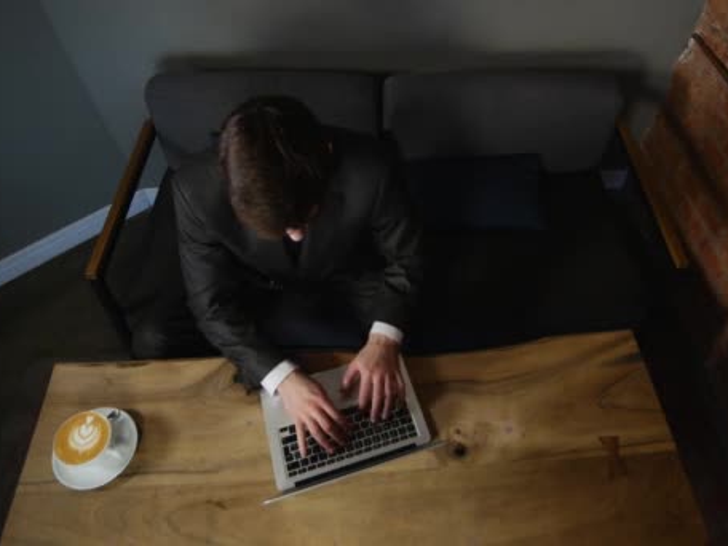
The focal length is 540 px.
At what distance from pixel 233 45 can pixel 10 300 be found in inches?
55.0

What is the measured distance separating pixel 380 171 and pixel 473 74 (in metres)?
0.79

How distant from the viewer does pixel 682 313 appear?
2039 mm

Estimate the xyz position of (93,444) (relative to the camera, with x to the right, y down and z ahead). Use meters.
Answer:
(-0.51, 0.33, 1.08)

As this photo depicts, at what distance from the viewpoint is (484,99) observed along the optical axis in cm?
185

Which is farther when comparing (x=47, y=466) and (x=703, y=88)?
(x=703, y=88)

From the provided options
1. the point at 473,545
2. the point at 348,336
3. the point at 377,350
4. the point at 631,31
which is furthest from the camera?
the point at 631,31

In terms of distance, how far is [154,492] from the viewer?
41.9 inches

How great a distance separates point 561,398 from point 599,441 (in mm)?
114

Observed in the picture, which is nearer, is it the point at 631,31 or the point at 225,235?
the point at 225,235

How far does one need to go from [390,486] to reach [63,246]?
2.05m

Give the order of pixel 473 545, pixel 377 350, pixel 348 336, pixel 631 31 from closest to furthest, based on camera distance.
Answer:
1. pixel 473 545
2. pixel 377 350
3. pixel 348 336
4. pixel 631 31

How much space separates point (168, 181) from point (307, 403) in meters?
1.37

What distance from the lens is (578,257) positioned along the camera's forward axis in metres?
1.80

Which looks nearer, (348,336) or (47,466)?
(47,466)

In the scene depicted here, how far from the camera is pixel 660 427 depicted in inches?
42.5

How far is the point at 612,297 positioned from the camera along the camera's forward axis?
1.69 m

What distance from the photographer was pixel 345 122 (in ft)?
6.12

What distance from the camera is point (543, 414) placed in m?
1.12

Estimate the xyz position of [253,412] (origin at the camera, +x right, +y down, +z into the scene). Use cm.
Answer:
(-23, 29, 116)

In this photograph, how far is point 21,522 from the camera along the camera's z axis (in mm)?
1046

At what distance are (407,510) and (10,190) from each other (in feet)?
6.75

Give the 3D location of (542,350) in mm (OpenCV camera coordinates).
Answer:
(411, 179, 1207)
